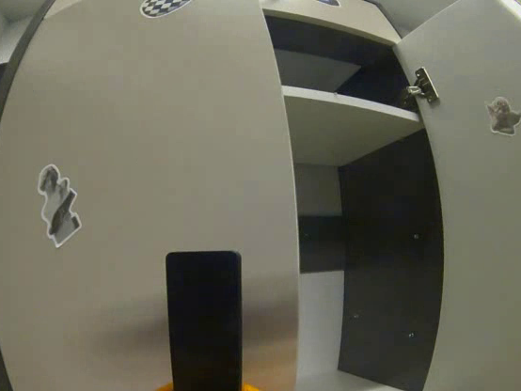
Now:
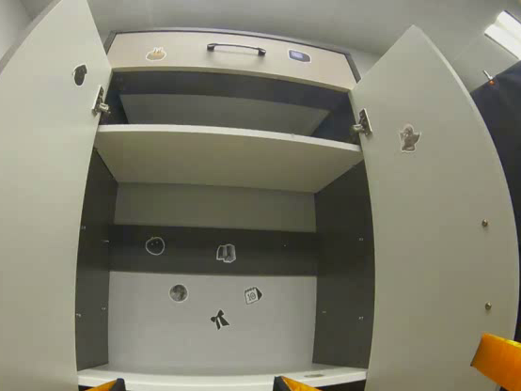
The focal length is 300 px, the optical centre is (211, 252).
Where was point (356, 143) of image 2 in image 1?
[413, 110]
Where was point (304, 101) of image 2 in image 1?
[328, 51]
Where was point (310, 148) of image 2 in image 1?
[359, 113]
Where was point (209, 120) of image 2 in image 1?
hidden
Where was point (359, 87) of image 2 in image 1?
[409, 42]
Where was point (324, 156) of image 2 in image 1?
[372, 124]
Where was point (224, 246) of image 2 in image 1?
hidden
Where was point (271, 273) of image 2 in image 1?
hidden
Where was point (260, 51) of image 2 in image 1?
out of view
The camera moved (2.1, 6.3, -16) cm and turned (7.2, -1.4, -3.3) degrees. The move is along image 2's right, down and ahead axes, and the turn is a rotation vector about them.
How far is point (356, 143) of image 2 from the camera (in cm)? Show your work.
In image 1: (413, 110)
Lens distortion: too large to triangulate
Depth by eye ≈ 47.8 cm
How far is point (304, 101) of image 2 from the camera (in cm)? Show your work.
In image 1: (328, 51)
Lens distortion: too large to triangulate
Depth by eye ≈ 53.6 cm
